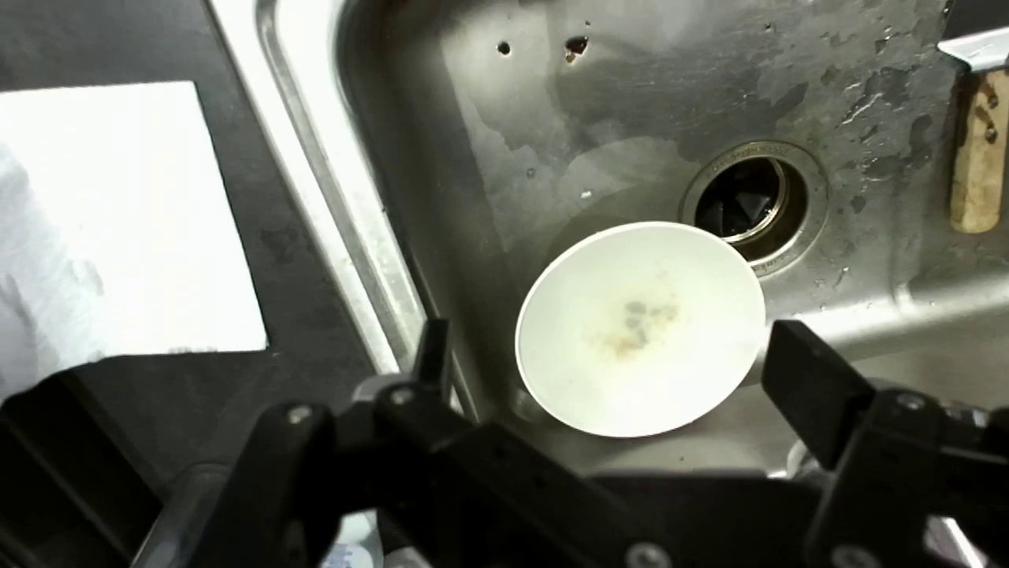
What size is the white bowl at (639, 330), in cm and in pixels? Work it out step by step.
Actual span ≈ 17.7 cm
Edges: (520, 369), (760, 289)
Apparent span = √((760 - 520)² + (369 - 289)²) = 253 px
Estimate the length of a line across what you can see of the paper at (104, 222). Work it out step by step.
Actual span ≈ 14.7 cm
Edges: (77, 87), (130, 353)
Apparent span = √((130 - 77)² + (353 - 87)²) = 271 px
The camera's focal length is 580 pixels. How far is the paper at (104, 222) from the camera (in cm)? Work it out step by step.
Depth = focal length · actual span / apparent span = 580 · 14.7 / 271 = 31.5 cm
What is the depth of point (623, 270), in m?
0.42
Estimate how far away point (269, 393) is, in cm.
34.9
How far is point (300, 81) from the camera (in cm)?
26.4
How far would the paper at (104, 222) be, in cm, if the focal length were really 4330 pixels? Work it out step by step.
Depth = focal length · actual span / apparent span = 4330 · 14.7 / 271 = 234.9 cm
